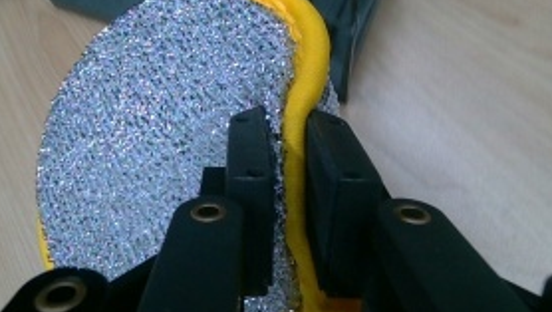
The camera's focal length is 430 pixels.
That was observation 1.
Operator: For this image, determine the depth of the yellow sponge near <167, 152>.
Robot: The distance from the camera to the yellow sponge near <167, 152> is 113mm.
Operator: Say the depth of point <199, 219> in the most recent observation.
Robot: The camera is separated from point <199, 219> in the most recent observation by 71mm.
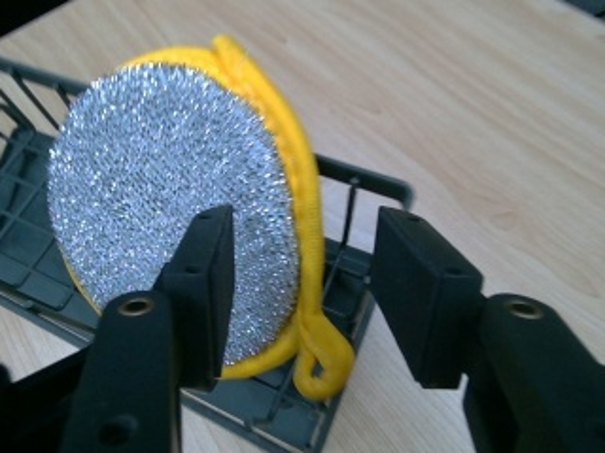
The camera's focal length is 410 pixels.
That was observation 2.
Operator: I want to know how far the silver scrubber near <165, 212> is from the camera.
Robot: From the lens, the silver scrubber near <165, 212> is about 138mm away.
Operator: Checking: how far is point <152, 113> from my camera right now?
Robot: Point <152, 113> lies at roughly 131mm from the camera.
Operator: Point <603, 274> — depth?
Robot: Point <603, 274> has a depth from the camera of 232mm.
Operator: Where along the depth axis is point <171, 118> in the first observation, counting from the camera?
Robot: Relative to the camera, point <171, 118> in the first observation sits at a depth of 114mm.
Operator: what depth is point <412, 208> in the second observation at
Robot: Measured from the camera, point <412, 208> in the second observation is 253mm away.
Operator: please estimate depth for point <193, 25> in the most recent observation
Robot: The estimated depth of point <193, 25> in the most recent observation from the camera is 331mm.
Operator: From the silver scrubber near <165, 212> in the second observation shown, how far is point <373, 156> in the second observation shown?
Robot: The 3D distance between the silver scrubber near <165, 212> in the second observation shown and point <373, 156> in the second observation shown comes to 166mm.
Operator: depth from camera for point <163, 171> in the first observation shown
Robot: Point <163, 171> in the first observation shown is at a depth of 112mm.
